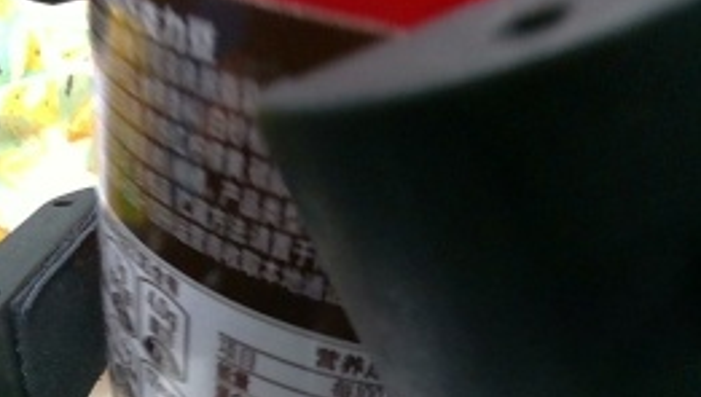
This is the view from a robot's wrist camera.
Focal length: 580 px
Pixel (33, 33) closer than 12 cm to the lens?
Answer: No.
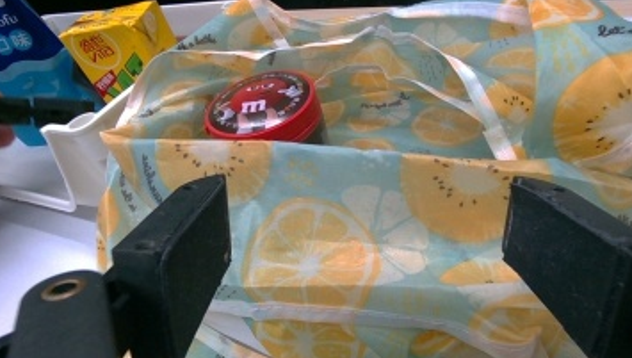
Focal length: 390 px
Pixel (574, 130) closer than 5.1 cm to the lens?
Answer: No.
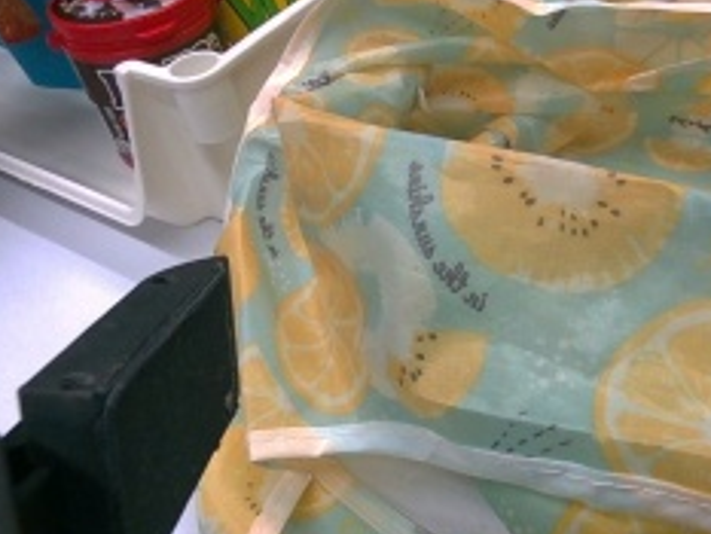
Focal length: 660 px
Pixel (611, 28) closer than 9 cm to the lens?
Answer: No.
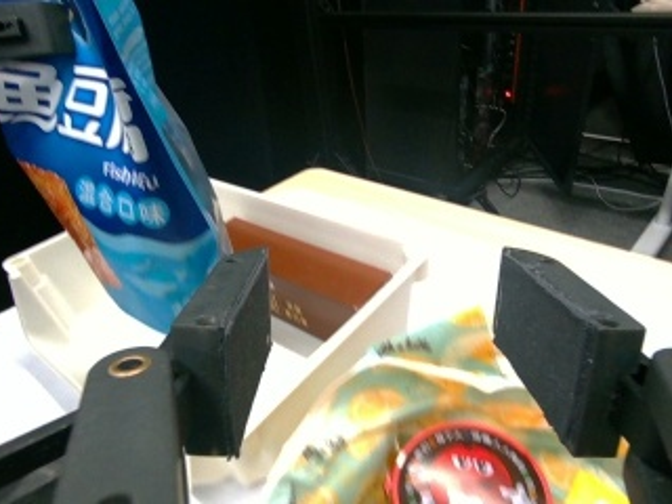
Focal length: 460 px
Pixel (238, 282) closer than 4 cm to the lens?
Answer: No.
